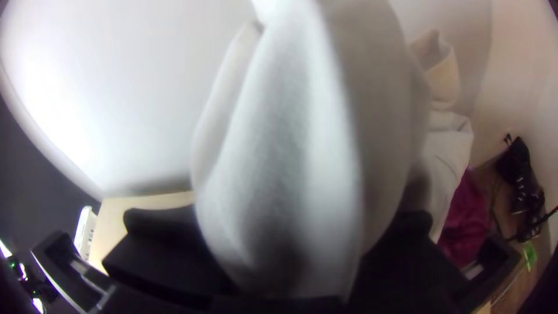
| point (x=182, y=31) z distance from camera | 11.2 inches |
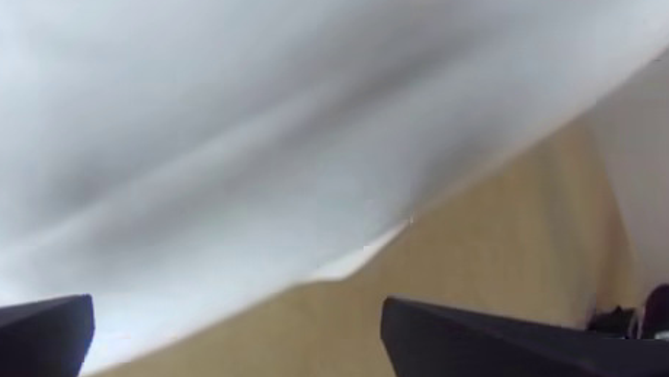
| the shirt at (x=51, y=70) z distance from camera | 7.5 inches |
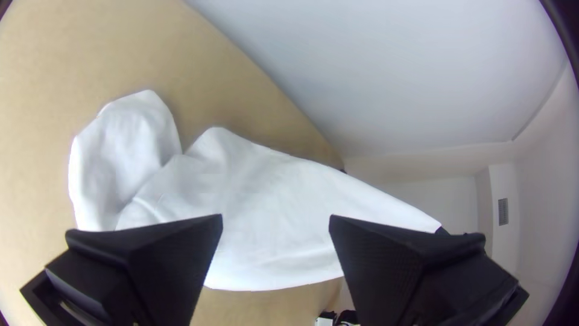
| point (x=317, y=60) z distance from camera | 19.8 inches |
